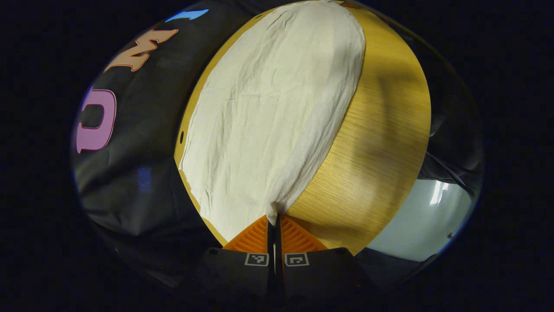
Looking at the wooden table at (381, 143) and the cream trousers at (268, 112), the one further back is the cream trousers.
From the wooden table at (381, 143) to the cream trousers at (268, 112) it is 12.2 cm.
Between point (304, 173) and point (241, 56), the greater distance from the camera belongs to point (241, 56).
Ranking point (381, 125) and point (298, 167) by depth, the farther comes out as point (298, 167).
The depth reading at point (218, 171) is 21.5 cm.
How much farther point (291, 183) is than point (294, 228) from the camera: 2.5 cm.
